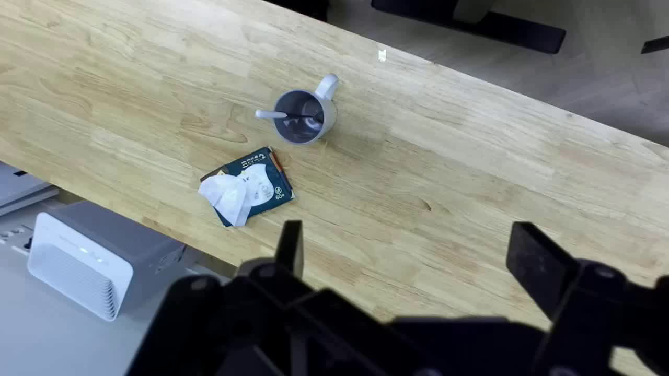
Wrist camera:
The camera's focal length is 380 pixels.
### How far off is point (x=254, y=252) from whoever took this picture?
around 802 mm

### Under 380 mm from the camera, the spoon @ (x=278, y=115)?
no

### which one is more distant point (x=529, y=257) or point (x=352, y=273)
point (x=352, y=273)

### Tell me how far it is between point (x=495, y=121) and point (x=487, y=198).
around 135 mm

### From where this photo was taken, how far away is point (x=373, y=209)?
around 726 mm

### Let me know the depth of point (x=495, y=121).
around 646 mm

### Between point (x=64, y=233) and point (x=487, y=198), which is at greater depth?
point (x=64, y=233)

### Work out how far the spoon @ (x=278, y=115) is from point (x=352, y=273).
around 357 mm

